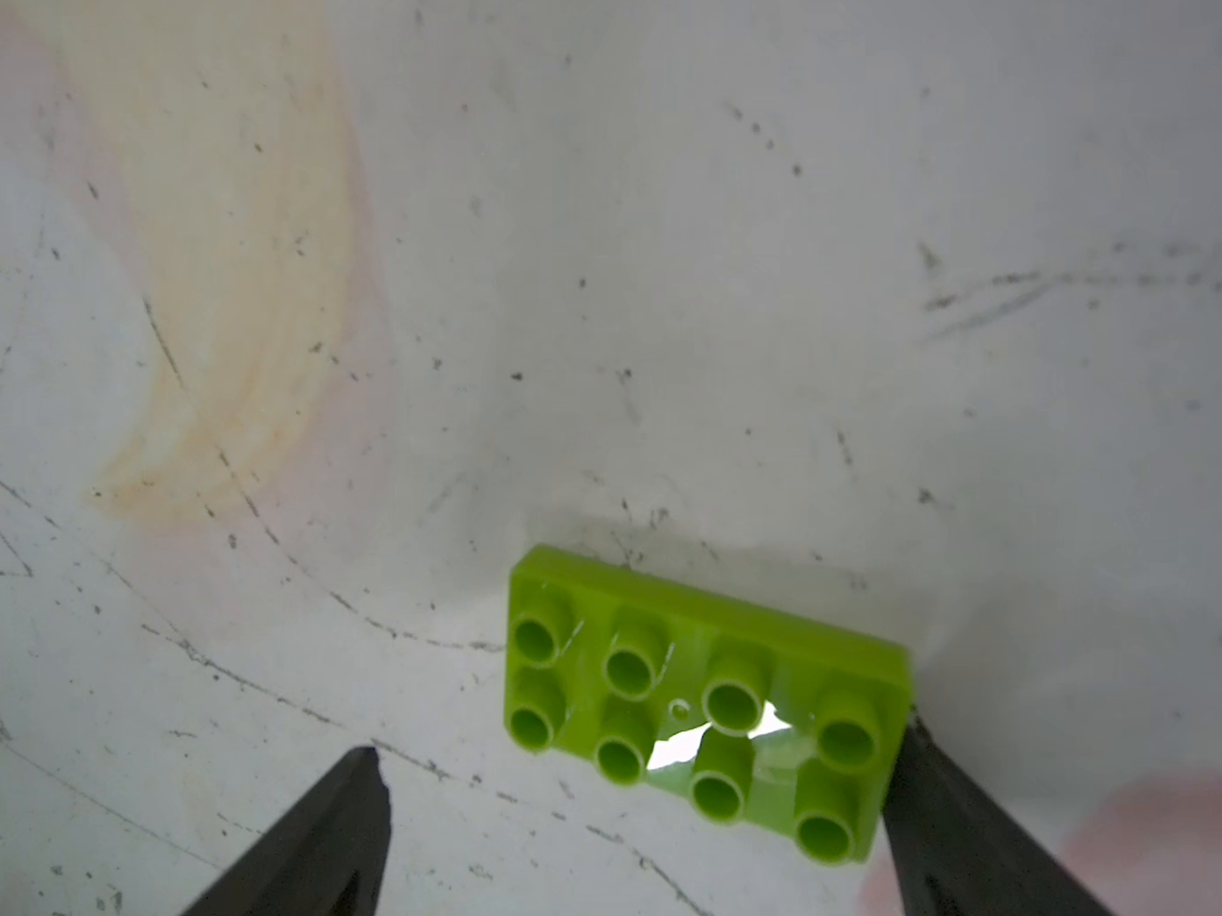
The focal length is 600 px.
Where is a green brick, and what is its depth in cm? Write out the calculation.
Position in the image: (640, 660)
Endpoints: (668, 791), (723, 596)
Span in pixels = √((723 − 668)² + (791 − 596)²) = 203 px
Real span ≈ 3.3 cm
Depth = focal length × real span / span in pixels = 600 × 3.3 / 203 = 9.8 cm
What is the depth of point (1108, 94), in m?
0.069
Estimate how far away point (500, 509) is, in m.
0.110
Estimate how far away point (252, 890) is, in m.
0.067
